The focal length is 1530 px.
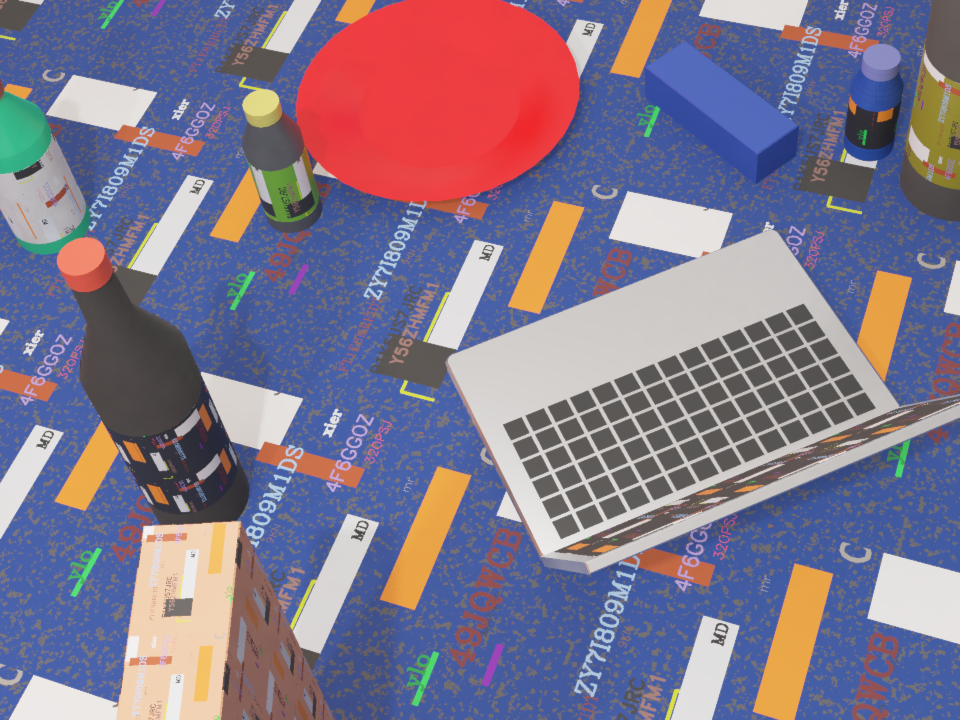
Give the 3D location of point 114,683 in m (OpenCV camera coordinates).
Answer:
(-0.266, 0.235, 1.111)

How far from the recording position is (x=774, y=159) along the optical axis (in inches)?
51.59

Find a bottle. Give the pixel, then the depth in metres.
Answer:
[874, 104], 1.264 metres

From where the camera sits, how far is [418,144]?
1.38 m

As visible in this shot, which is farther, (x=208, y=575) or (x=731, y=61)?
(x=731, y=61)

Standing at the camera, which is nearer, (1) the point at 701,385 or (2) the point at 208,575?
(2) the point at 208,575

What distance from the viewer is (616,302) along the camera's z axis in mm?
1247

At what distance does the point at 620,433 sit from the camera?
3.852 ft

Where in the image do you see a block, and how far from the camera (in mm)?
(721,112), 1317 mm

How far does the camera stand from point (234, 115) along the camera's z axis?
1.43 metres

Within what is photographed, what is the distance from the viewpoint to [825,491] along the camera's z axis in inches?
44.97

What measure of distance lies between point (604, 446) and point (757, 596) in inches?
6.41

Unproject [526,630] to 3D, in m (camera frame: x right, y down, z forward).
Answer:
(0.034, 0.195, 1.102)

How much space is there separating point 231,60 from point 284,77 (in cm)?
6.1

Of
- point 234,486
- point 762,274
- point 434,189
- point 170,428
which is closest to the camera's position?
point 170,428

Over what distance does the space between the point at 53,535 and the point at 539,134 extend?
21.21 inches

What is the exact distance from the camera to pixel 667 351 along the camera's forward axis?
1.21m

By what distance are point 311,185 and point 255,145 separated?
73 mm

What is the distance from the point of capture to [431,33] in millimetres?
1453
